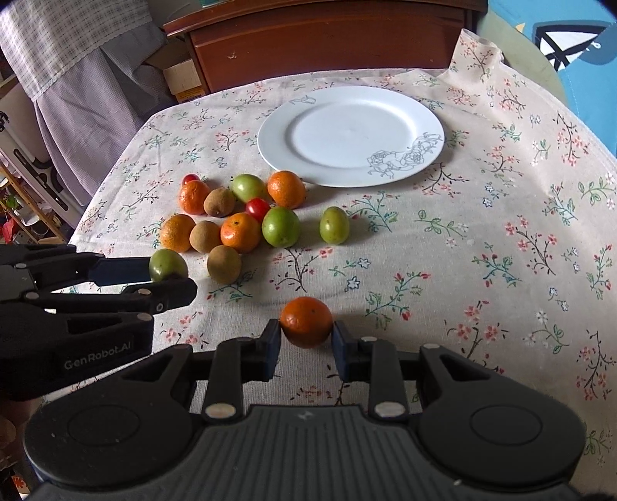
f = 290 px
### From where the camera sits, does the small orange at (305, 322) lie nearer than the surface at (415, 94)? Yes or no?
yes

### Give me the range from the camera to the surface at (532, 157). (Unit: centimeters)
23.4 cm

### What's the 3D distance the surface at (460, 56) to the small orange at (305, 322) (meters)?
0.421 m

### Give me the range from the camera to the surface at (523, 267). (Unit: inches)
6.9 in

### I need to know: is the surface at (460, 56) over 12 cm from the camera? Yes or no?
yes

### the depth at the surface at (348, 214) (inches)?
9.1 in

